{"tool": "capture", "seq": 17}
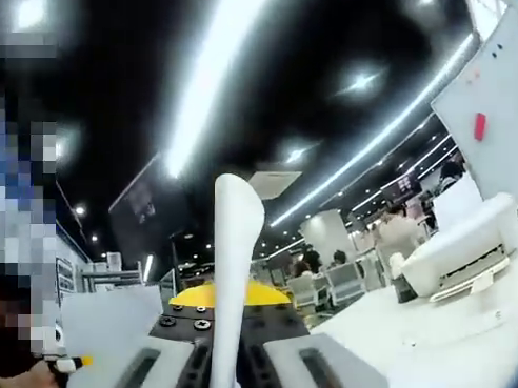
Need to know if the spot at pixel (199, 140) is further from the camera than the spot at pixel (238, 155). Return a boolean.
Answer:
false
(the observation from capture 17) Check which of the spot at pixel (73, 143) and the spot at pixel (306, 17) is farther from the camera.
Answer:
the spot at pixel (73, 143)
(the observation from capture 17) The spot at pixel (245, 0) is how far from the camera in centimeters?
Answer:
about 100 centimeters
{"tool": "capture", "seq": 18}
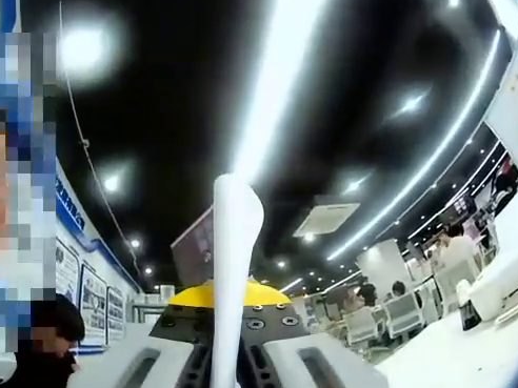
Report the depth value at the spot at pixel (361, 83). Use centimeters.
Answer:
about 202 centimeters
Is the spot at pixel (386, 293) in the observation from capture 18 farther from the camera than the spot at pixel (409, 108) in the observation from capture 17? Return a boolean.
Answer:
true
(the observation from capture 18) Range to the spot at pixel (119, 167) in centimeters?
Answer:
about 220 centimeters
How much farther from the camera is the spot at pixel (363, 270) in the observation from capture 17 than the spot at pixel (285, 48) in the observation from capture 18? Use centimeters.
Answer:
138 centimeters
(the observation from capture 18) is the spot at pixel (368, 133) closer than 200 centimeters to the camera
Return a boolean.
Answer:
false
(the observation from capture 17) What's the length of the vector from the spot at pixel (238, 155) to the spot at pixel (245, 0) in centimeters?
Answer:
about 234 centimeters
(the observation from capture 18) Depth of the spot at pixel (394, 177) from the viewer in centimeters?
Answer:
about 347 centimeters
